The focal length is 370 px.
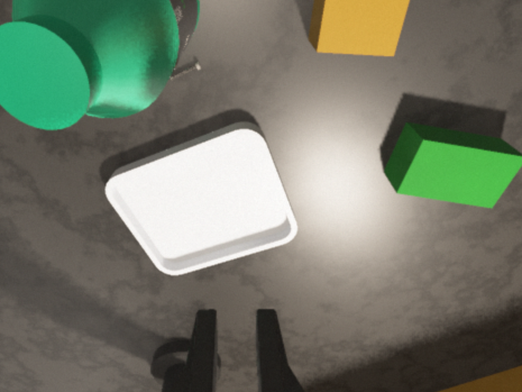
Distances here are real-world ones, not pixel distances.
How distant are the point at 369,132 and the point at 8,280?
15.50 inches

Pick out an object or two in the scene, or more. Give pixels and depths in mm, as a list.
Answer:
- block (361,2): 226 mm
- tray (204,200): 334 mm
- bolt (186,70): 273 mm
- bottle (112,17): 127 mm

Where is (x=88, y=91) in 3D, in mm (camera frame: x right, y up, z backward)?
(-50, 30, -108)

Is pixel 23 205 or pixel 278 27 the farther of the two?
pixel 23 205

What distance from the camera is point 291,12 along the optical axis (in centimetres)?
26.1

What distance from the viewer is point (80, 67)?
0.343 feet

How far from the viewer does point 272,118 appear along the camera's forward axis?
300mm

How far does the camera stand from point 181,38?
175 mm

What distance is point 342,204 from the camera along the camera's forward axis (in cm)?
34.7

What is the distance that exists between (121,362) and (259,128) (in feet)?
1.207

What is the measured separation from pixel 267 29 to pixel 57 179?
8.45 inches

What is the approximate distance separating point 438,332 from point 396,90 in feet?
1.029

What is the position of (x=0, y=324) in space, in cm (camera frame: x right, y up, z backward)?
(-31.4, -15.4, -41.8)

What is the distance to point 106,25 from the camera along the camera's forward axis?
124 millimetres

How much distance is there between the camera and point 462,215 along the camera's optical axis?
0.360 metres

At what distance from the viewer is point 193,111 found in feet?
0.962
